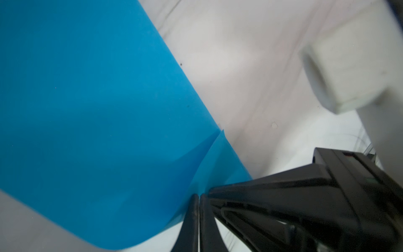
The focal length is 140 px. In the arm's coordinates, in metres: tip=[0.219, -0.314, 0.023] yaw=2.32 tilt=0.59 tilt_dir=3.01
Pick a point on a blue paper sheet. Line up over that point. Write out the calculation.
Blue paper sheet: pixel (98, 98)
Going straight down, the gripper lands at: (189, 192)
Gap right in the image ≈ -0.052 m
Gap up in the image ≈ 0.065 m
Image right, in the arm's axes = (cos(yaw), sin(yaw)) = (cos(2.32), sin(2.32)) = (-0.681, 0.732)
Image up, in the arm's axes = (-sin(yaw), cos(yaw)) = (-0.732, -0.681)
Move = gap right · image right + gap up · image up = -0.052 · (-0.681, 0.732) + 0.065 · (-0.732, -0.681) = (-0.012, -0.082) m
New position = tip + move = (0.219, -0.314) + (-0.012, -0.082) = (0.207, -0.396) m
Distance to move = √((-0.012)² + (-0.082)²) = 0.083 m
Already lined up (within 0.02 m)? 0.083 ≥ 0.02, so no
